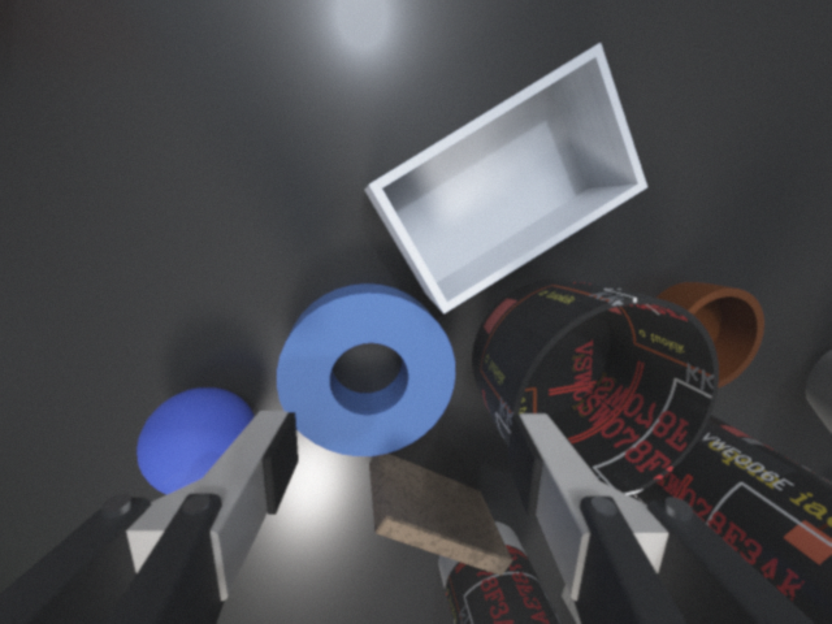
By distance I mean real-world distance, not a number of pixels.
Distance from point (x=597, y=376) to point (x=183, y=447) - 7.2 in
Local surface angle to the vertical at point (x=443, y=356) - 90 degrees
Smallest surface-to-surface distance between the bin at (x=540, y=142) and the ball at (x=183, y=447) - 3.3 in
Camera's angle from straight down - 19 degrees
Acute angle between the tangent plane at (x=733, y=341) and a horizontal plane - 88 degrees
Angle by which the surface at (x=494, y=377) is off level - 87 degrees
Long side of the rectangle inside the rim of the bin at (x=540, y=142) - 3.2 in
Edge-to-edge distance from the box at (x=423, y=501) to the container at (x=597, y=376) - 1.6 in
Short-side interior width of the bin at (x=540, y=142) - 1.8 in
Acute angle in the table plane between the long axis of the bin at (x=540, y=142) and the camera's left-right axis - 30 degrees
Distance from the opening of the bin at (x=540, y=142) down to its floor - 1.1 in
